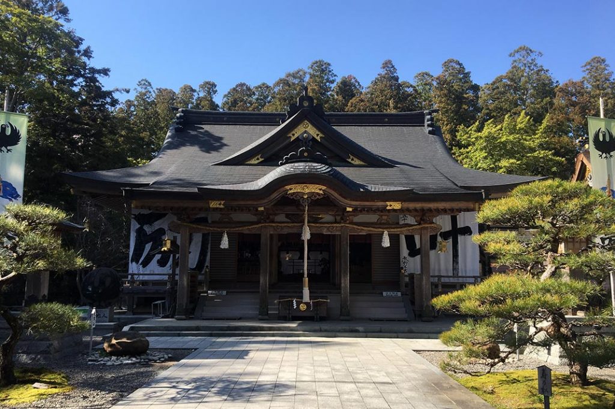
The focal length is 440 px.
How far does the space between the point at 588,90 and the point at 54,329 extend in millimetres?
49839

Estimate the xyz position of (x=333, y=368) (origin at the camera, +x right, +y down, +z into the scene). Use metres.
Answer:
(0.44, 2.74, 7.30)

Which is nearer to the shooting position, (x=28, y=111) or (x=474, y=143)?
(x=28, y=111)

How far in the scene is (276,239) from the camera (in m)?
16.3

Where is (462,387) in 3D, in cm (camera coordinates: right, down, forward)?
(223, 262, 628)

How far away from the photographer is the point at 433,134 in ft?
63.4

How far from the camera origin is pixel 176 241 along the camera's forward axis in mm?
14562

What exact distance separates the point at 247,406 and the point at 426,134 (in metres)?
16.3

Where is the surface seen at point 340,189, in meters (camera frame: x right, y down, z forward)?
(0.88, -0.40, 11.72)

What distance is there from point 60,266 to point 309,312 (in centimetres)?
759

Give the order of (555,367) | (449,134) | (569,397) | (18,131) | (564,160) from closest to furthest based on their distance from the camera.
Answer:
1. (569,397)
2. (555,367)
3. (18,131)
4. (564,160)
5. (449,134)

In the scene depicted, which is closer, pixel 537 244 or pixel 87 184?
pixel 537 244

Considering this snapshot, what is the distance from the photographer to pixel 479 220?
662 cm

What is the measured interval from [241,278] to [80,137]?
14.0 meters

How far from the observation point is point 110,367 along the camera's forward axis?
24.6 feet

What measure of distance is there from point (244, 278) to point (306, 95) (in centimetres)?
700

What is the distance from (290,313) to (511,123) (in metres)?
21.5

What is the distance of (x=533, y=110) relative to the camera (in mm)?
40406

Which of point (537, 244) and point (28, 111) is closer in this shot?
point (537, 244)

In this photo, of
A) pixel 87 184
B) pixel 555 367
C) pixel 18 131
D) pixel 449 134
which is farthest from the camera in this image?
pixel 449 134

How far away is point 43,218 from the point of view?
598 centimetres

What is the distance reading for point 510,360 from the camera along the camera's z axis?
27.6 feet

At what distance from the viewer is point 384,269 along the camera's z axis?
1619 cm
